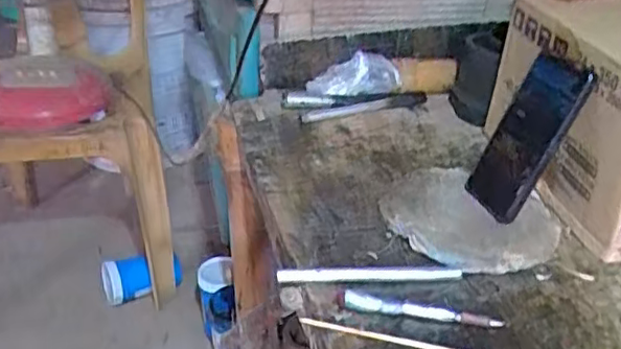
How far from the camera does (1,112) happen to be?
3.628 feet

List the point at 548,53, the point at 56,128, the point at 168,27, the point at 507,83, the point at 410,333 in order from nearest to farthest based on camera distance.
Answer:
1. the point at 410,333
2. the point at 548,53
3. the point at 507,83
4. the point at 56,128
5. the point at 168,27

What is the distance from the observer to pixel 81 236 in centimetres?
146.2

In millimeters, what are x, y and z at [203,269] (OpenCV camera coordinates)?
(-192, 169, 1147)

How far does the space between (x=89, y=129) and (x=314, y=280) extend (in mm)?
697

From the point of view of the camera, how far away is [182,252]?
1.459 m

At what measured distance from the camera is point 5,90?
1103mm

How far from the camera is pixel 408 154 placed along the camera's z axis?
2.446 feet

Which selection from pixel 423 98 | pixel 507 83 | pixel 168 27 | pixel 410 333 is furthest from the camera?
pixel 168 27

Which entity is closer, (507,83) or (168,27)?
(507,83)

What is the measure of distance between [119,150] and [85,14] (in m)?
0.580

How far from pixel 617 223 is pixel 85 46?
108.8 cm

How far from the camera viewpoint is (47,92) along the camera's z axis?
1090 millimetres

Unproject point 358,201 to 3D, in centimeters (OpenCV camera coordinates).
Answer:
(5.0, 2.8, 66.9)

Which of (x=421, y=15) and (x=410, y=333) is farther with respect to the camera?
(x=421, y=15)

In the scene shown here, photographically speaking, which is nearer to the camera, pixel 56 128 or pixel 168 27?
pixel 56 128

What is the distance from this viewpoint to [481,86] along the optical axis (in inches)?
31.76

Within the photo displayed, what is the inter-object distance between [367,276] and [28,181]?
54.84 inches

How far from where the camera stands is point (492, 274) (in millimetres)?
569

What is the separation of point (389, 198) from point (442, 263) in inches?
4.44

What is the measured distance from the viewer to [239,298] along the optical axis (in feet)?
3.102

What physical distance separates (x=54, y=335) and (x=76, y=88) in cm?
46.7

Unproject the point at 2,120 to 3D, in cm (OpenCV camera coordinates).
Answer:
(-53.2, -9.3, 110.8)
